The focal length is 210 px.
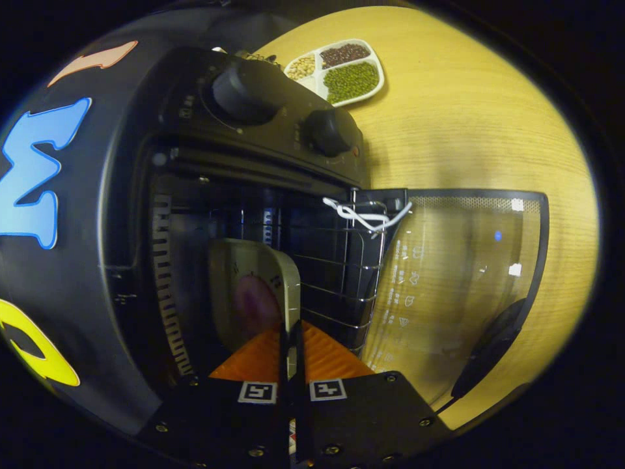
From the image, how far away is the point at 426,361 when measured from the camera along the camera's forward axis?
0.139 m

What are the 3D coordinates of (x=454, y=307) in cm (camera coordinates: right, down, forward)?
(12.0, 6.5, 13.3)

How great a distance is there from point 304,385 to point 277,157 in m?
0.116

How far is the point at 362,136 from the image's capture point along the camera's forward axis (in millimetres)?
174

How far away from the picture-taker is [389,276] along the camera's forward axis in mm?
172

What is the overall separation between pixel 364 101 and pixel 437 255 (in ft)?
0.607

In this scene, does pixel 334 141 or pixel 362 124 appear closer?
pixel 334 141

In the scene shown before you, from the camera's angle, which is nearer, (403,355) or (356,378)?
(356,378)

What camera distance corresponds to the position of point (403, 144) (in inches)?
6.29

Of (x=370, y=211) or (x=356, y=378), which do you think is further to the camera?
(x=370, y=211)

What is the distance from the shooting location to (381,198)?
0.143 m

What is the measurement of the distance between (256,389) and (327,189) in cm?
13.4

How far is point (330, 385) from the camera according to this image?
0.061m

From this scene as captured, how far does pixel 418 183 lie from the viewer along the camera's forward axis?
15.5 centimetres

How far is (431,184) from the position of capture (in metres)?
0.149

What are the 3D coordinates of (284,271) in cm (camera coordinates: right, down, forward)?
(-1.9, 2.9, 13.7)

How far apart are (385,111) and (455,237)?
14.6 centimetres
